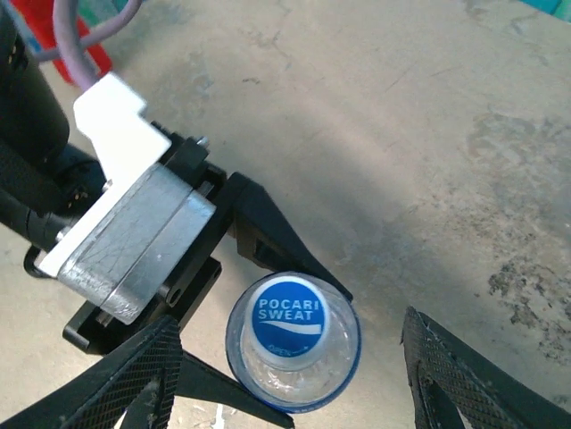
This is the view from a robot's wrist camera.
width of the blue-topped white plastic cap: 1.1 inches.
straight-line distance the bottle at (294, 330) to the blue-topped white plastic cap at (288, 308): 0.3 inches.
